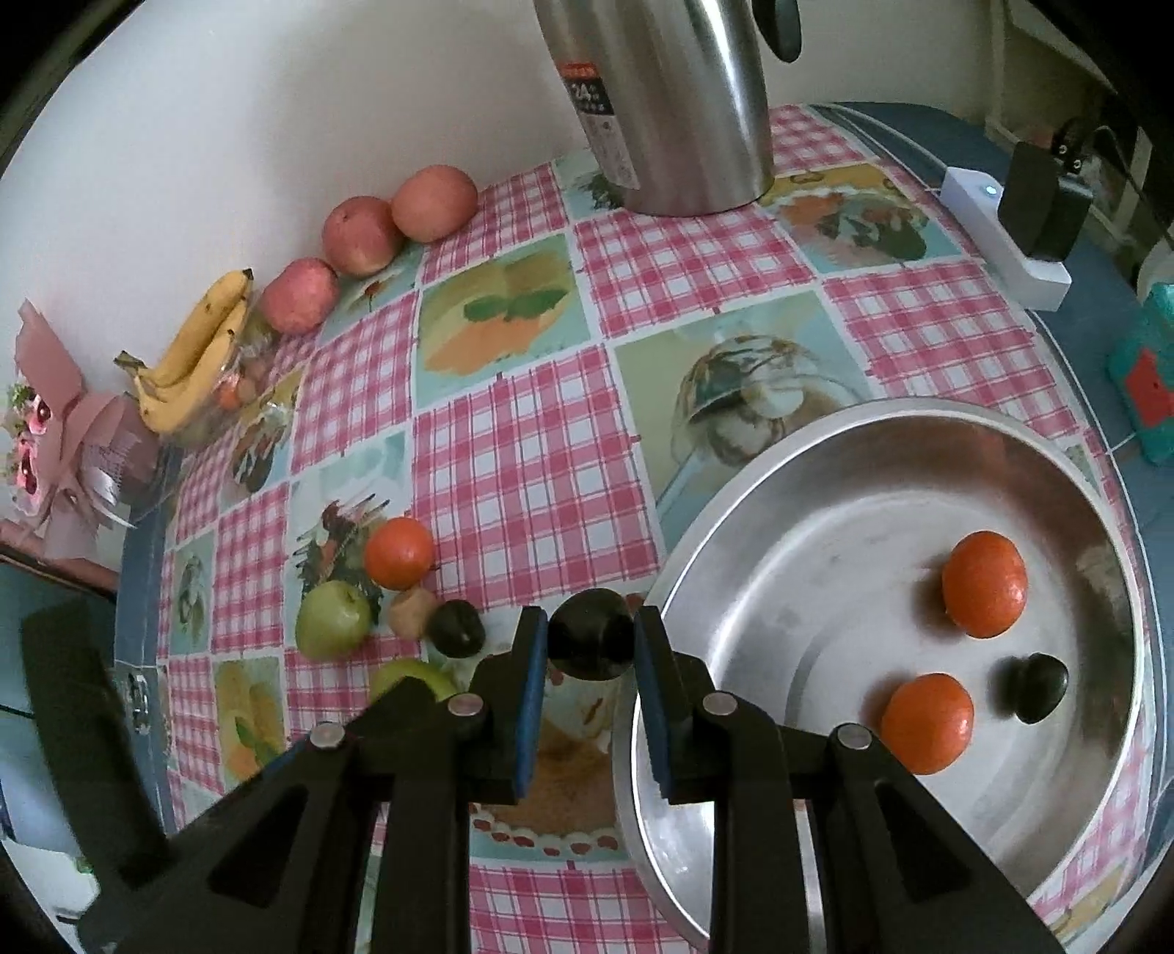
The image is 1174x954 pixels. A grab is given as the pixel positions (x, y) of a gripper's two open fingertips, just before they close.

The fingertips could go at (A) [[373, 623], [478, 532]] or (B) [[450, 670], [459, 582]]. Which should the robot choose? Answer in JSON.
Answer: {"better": "B", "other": "blocked"}

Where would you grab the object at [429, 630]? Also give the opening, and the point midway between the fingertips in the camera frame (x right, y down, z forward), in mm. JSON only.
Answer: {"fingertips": [[426, 664], [431, 508]], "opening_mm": 78, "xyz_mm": [-76, 38, 206]}

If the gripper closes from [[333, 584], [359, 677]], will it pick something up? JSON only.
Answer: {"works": true}

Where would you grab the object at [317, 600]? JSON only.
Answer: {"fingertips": [[340, 687], [355, 564]]}

